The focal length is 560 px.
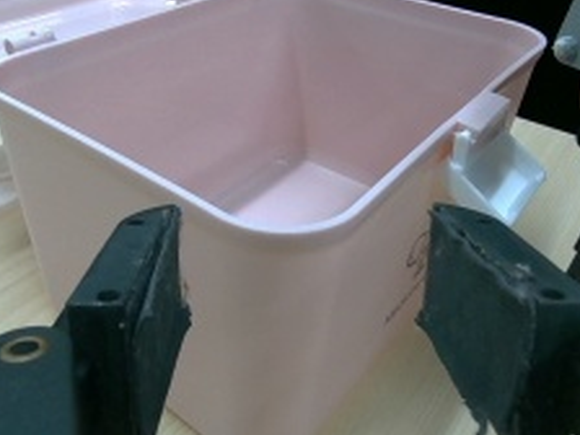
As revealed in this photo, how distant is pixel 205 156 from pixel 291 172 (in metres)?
0.072

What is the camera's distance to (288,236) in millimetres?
140

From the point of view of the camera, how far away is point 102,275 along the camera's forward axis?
7.6 cm

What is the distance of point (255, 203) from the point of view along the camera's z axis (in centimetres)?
36.1

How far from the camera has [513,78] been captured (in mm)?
242

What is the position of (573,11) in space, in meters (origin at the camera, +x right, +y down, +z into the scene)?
(0.076, -0.056, 0.154)

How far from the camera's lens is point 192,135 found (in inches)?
12.76

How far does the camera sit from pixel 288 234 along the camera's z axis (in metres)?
0.140

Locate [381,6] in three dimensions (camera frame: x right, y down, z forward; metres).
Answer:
(0.052, -0.120, 0.319)

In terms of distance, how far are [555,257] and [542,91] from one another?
691 millimetres

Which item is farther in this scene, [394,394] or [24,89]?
[394,394]

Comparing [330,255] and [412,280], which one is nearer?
[330,255]

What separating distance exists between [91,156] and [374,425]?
0.163m

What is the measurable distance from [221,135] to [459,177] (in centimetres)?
18.6

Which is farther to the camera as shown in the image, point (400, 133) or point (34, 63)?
point (400, 133)

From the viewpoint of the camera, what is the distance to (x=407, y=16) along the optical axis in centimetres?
31.4

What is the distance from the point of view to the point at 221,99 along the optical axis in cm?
33.2

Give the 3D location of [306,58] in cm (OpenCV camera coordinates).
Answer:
(1.0, -10.4, 36.5)

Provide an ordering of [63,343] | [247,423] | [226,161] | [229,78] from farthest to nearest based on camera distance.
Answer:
[226,161] > [229,78] > [247,423] > [63,343]

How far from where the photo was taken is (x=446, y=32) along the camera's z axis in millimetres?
304

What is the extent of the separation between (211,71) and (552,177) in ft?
0.858

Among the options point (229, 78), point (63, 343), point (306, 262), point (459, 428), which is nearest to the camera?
point (63, 343)

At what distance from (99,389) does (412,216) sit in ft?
0.485
